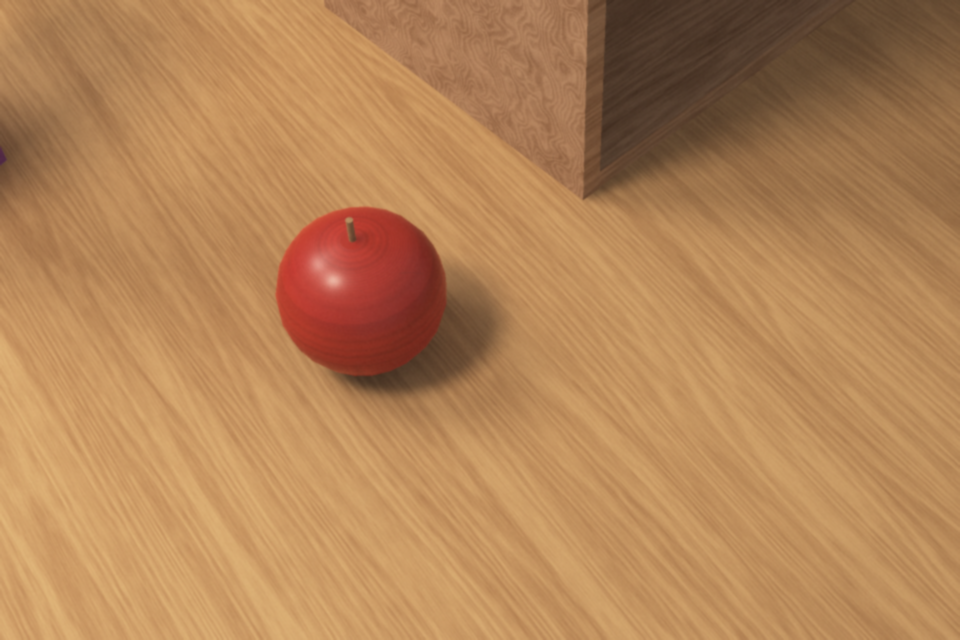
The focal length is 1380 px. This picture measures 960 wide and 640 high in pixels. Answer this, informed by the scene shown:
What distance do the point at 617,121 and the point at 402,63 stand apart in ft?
0.341

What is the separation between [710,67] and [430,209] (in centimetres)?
13.7

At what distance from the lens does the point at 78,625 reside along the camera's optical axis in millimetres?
450

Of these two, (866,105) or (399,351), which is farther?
(866,105)

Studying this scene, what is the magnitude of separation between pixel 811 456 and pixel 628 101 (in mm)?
178

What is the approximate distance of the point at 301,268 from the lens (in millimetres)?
472

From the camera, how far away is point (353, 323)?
0.466 metres

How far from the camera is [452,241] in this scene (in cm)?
54.4

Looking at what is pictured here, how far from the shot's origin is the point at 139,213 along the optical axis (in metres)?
0.560

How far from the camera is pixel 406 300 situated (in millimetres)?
470

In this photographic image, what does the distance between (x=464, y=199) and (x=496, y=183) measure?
0.051 ft

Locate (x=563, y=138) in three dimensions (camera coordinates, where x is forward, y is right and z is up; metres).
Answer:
(0.538, 0.033, 0.071)

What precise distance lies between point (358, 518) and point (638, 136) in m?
0.200

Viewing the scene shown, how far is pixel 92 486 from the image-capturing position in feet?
1.582

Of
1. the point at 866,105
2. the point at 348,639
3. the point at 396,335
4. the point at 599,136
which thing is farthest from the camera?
the point at 866,105

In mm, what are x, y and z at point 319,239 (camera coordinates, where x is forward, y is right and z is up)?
(475, -55, 28)

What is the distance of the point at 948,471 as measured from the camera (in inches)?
18.54

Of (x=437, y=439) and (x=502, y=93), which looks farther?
(x=502, y=93)

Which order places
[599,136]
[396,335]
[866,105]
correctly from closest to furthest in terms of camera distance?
1. [396,335]
2. [599,136]
3. [866,105]

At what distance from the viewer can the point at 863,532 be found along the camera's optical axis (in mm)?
458

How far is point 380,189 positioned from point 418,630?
0.195 m

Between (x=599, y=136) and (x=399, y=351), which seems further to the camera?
(x=599, y=136)

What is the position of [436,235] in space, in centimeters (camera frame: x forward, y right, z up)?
(54.6, -1.7, 3.4)
